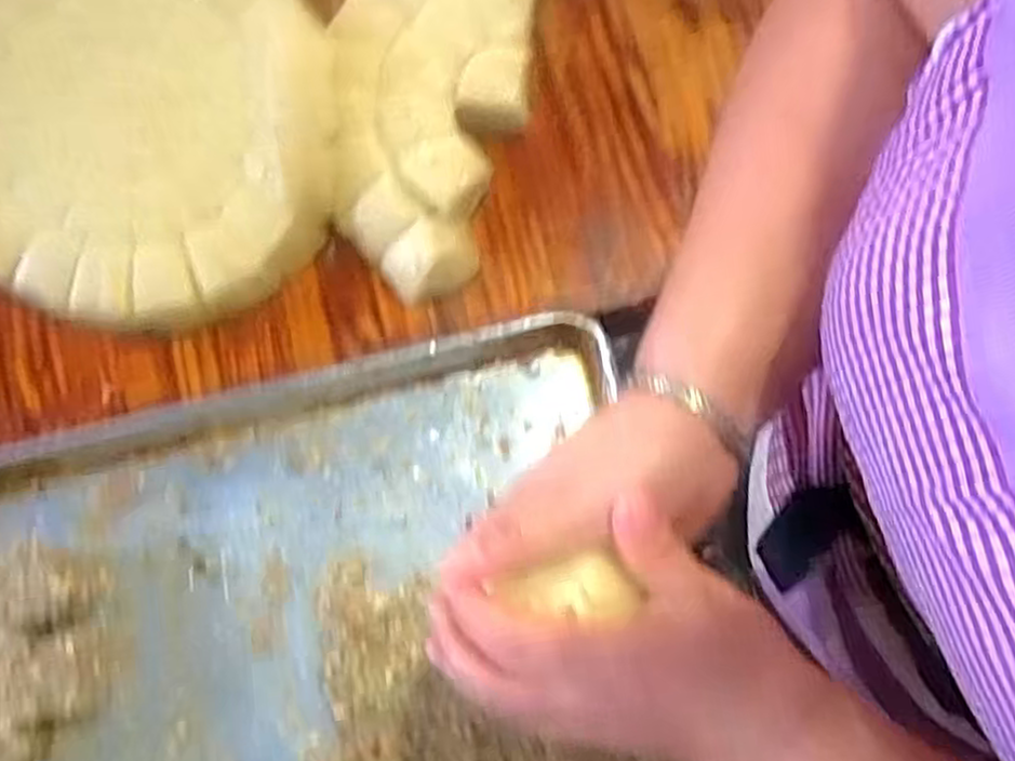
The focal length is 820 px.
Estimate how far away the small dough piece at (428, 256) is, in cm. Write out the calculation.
Edges: (377, 264), (479, 264)
Physical size ≈ 7.8 cm
Size in pixels = 479 − 377 = 102 px
Distance from the camera = focal length × physical size / size in pixels = 820 × 7.8 / 102 = 62.7 cm
